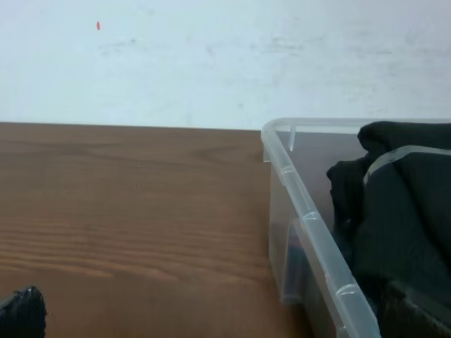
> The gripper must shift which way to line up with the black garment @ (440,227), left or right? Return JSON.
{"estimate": "right"}
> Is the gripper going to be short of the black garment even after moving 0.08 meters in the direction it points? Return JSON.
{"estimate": false}
